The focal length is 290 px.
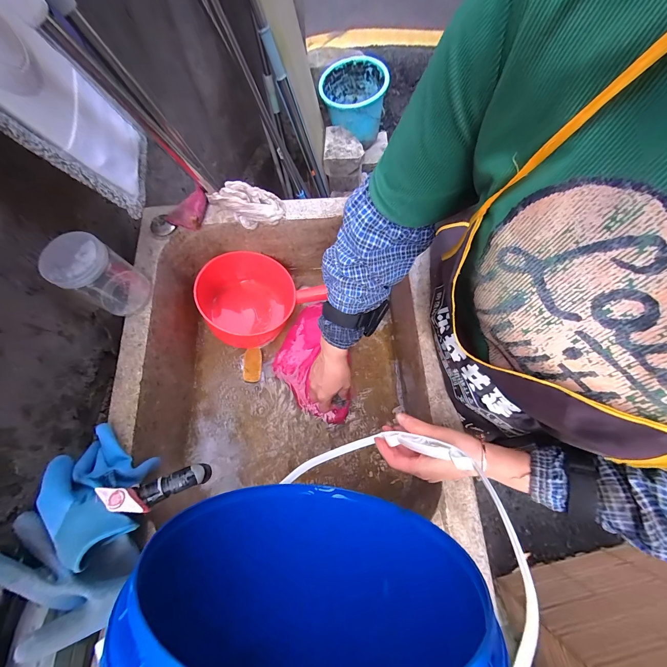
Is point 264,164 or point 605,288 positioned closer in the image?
point 605,288

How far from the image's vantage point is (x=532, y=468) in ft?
1.038

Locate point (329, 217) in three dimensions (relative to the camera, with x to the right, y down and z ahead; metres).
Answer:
(-0.009, -0.226, 0.566)

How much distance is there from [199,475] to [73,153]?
423mm

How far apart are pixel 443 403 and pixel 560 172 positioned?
354mm

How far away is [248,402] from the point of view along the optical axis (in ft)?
2.065

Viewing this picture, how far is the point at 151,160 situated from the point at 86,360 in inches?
18.13

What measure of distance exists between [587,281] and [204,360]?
0.669 m

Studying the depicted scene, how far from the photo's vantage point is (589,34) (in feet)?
0.449

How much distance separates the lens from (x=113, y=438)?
16.92 inches

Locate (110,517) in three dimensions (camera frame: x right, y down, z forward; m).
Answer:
(-0.253, 0.210, 0.330)

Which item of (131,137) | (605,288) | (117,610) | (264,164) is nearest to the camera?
(605,288)

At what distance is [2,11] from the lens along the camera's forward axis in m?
0.276

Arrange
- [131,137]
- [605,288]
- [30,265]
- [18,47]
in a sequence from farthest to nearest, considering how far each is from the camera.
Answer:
[131,137]
[30,265]
[18,47]
[605,288]

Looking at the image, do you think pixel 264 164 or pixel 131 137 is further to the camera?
pixel 264 164

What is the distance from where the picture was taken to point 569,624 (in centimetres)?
76.8

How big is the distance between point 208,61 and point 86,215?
26.55 inches

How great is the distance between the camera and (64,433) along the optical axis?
419 millimetres

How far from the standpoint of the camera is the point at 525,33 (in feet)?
0.490

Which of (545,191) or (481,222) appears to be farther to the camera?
(481,222)

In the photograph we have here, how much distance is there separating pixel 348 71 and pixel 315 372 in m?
1.694

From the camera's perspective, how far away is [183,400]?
1.940ft

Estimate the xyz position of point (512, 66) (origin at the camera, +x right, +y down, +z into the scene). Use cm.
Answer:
(9.8, -14.6, 15.8)
